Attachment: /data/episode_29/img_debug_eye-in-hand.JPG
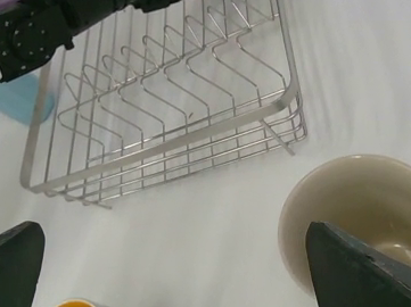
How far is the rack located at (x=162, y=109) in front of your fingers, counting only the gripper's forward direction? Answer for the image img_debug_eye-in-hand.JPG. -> ~34.8 cm
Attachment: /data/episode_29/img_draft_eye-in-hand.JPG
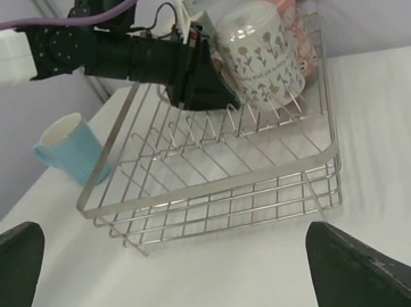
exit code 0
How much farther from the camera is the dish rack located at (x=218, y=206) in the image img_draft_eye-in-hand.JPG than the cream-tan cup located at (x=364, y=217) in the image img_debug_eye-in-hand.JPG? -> 26.7 cm
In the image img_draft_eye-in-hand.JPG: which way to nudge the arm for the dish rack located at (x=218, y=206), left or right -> right
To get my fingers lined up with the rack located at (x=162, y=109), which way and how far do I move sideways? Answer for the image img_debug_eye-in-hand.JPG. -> left: 2.4 cm
